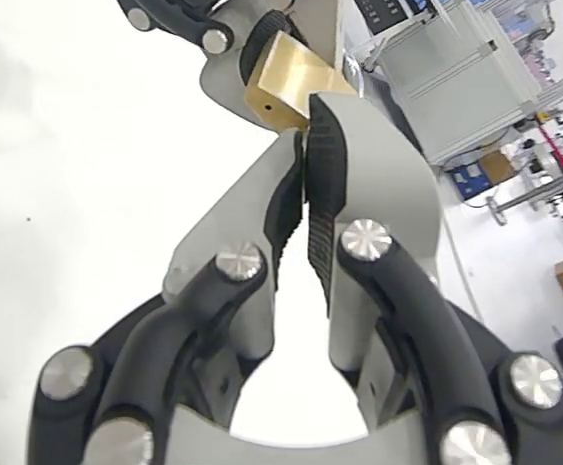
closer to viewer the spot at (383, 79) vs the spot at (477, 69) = the spot at (477, 69)
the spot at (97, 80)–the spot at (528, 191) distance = 501 centimeters
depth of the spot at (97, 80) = 35 centimeters
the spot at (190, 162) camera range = 39 centimeters
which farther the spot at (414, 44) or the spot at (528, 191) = the spot at (528, 191)
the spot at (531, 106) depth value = 281 centimeters
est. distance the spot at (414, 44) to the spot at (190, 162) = 315 centimeters
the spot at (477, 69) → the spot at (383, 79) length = 78 centimeters
